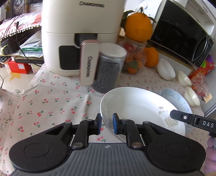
How long do you think the dark-filled jar at pixel (108, 67) is? In inches, please. Roughly is fine.
5

Which object lies further away from the lens, the dark-filled jar at pixel (108, 67) or the cream air fryer at pixel (81, 36)?
dark-filled jar

Of the white plate at pixel (136, 107) and the black microwave at pixel (180, 31), which has the smaller depth?
white plate

